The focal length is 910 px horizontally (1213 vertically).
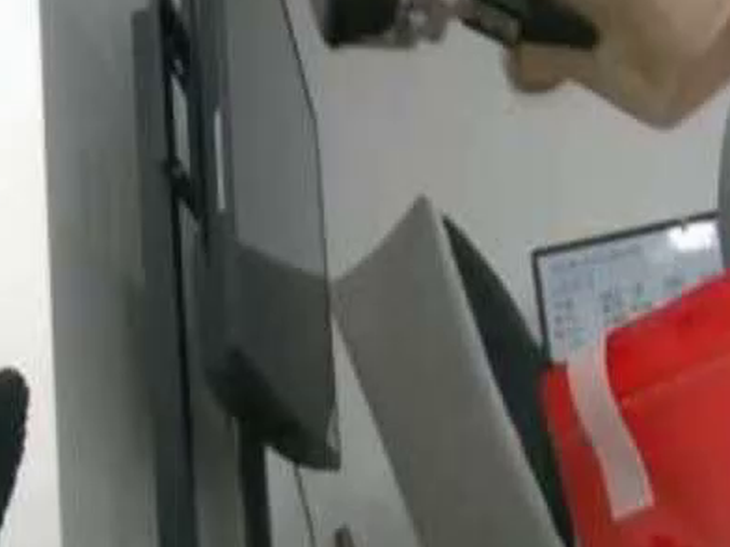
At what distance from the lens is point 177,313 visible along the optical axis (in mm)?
1119

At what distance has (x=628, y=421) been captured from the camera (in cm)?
36.9

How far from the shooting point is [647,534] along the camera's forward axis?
0.36 m

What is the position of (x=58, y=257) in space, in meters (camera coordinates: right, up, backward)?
(-0.347, 0.013, -1.029)

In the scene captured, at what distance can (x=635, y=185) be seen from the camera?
3021mm

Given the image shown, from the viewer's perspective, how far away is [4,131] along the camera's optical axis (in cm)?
104.0

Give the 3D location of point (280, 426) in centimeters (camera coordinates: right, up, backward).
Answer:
(-10.9, -15.4, -119.3)

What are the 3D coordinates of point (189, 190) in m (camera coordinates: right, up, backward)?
(-0.224, 0.078, -1.179)

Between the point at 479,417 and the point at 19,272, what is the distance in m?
1.02

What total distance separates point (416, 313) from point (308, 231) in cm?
45.4

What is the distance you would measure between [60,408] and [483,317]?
39.63 inches

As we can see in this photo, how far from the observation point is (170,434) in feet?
3.56

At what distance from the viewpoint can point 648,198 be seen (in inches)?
118.30

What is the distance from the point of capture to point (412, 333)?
1878mm

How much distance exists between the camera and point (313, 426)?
1312 mm

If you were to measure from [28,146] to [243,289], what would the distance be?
0.976 feet
